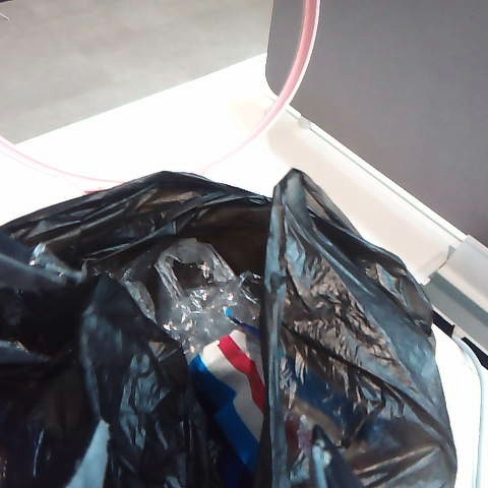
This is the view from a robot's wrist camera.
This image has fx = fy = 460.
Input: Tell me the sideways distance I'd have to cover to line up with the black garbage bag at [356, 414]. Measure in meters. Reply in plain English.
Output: Compared with the fingertips, the black garbage bag at [356, 414] sits off to the side by 0.041 meters right.
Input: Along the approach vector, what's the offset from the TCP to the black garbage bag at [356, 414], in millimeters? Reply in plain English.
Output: Only counting the approach direction, the black garbage bag at [356, 414] is forward of the fingertip plane by 33 millimeters.
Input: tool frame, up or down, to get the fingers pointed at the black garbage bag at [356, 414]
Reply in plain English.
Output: In the gripper's own frame, the vertical direction toward the black garbage bag at [356, 414] is down.
